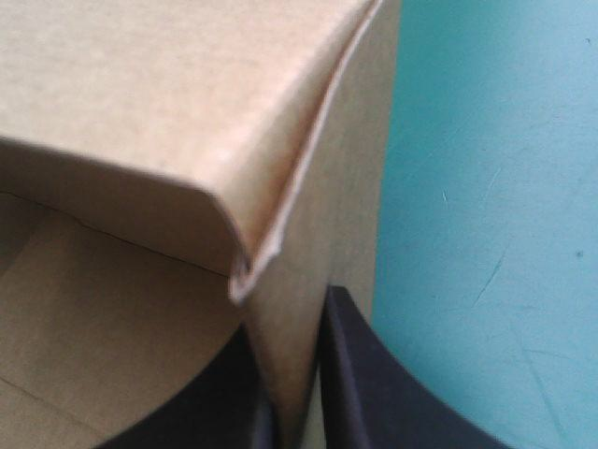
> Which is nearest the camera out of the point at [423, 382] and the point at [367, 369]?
The point at [367, 369]
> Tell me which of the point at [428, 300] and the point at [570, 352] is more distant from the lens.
The point at [428, 300]
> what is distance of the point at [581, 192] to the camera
228mm
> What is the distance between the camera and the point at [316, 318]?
104mm
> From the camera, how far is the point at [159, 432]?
61mm
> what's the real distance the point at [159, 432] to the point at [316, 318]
49mm
